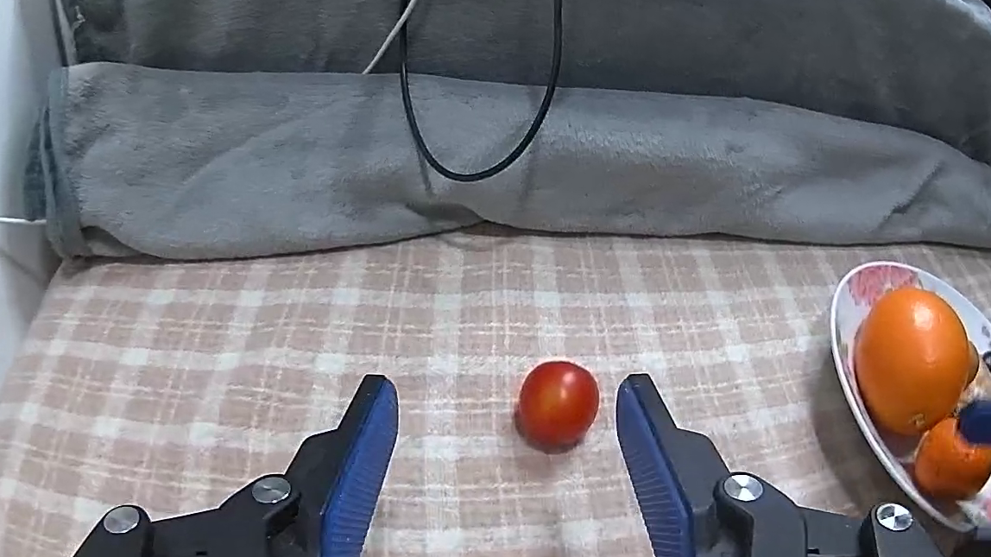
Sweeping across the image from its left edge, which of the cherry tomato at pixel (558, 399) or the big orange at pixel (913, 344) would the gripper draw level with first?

The cherry tomato.

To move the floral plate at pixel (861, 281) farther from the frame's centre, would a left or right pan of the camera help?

Left.

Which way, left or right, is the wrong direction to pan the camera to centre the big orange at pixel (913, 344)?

Left.

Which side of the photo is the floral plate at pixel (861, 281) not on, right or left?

Left.

